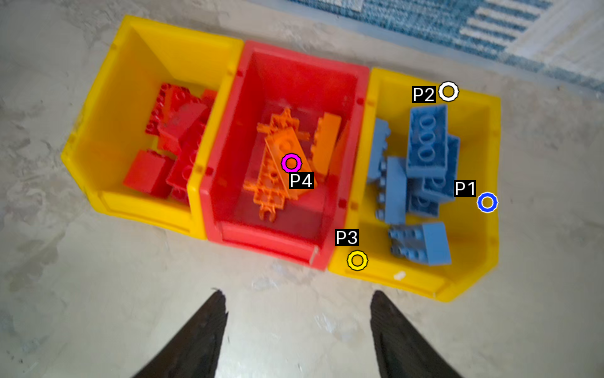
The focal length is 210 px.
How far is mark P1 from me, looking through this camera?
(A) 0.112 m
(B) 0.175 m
(B)

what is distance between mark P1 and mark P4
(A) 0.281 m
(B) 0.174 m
(B)

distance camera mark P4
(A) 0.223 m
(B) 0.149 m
(A)

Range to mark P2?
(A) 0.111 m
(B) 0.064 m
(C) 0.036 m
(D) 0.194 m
(D)

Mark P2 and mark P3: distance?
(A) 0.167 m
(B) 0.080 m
(A)

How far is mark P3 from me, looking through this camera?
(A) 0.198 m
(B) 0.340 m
(A)

